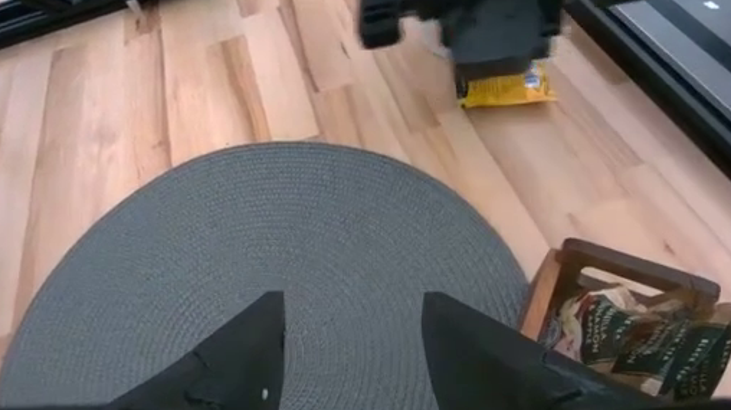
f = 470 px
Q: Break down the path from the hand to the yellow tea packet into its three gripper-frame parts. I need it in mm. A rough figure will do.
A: 156 mm right, 31 mm up and 294 mm forward to get there.
